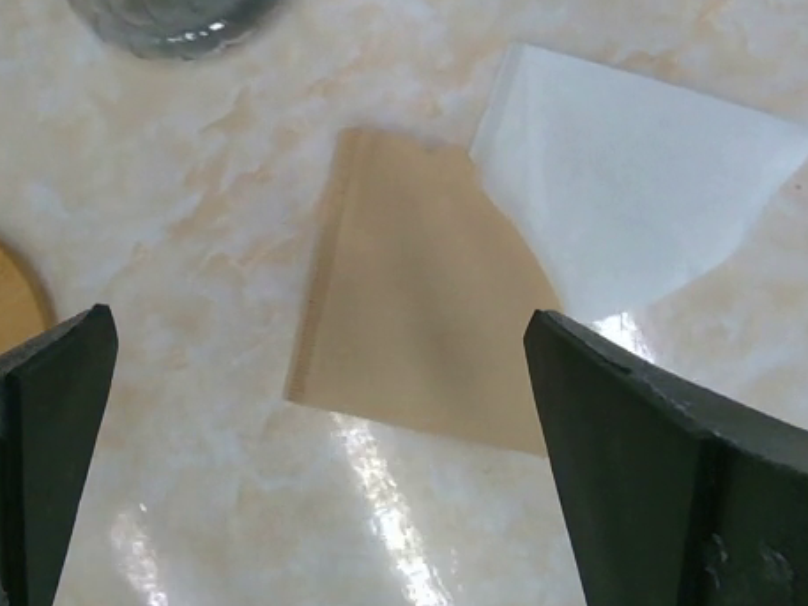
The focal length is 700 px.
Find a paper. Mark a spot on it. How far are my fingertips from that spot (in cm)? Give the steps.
Where the fingertips would meet: pixel (320, 324), depth ≈ 14.9 cm
Paper: pixel (633, 181), depth ≈ 26.5 cm
Forward = object depth - fingertip depth = 26.5 - 14.9 = 11.6 cm
Right of the fingertips ≈ 11.7 cm
Down from the fingertips ≈ -3.9 cm
Straight-line distance = √(forward² + right² + down²) = √(11.6² + 11.7² + (-3.9)²) = 16.9 cm
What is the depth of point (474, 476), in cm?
27.0
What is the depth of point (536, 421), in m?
0.267
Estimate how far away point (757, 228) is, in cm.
25.9
